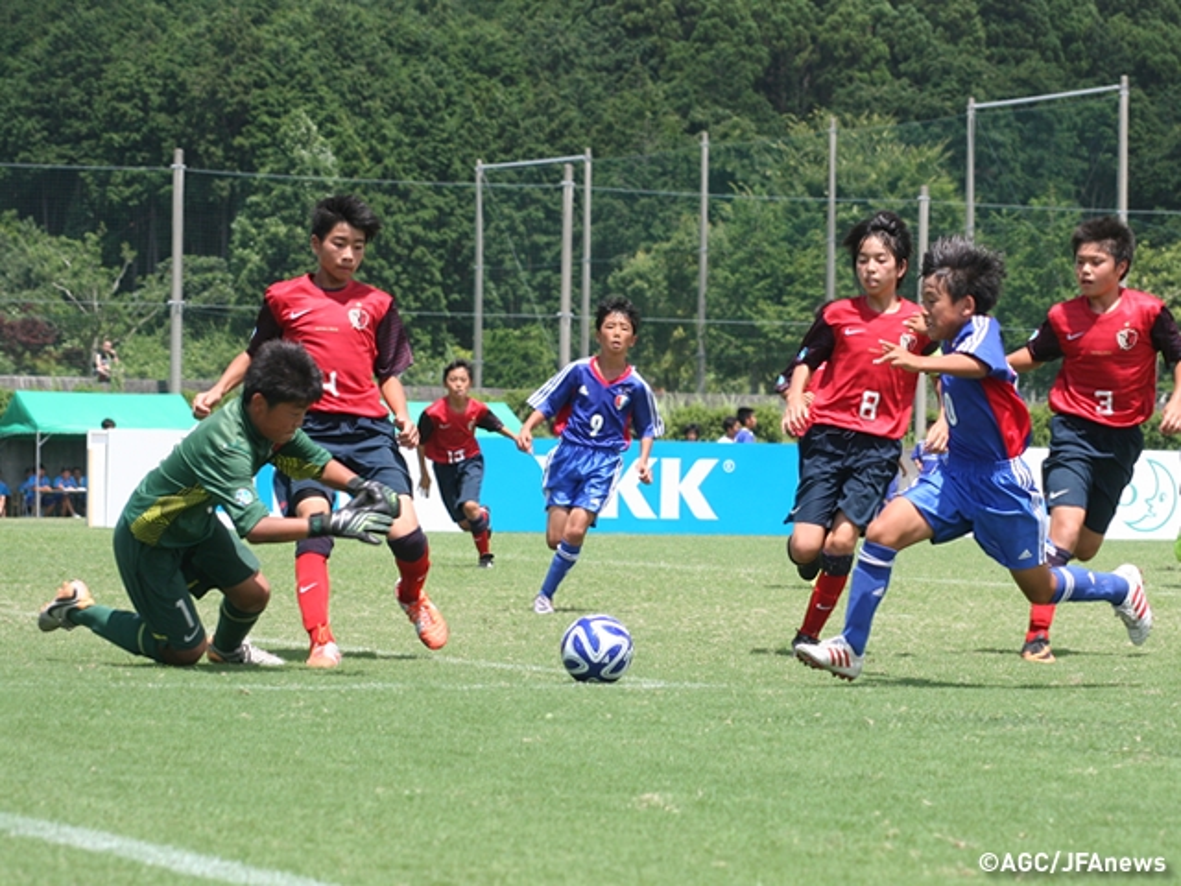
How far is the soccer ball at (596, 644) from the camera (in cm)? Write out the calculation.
Edges: (560, 648), (633, 648)
Real size: about 30.9 cm
Apparent size = 633 - 560 = 73 px
Focal length: about 2010 px
Distance from the camera = focal length * real size / apparent size = 2010 * 30.9 / 73 = 850.8 cm
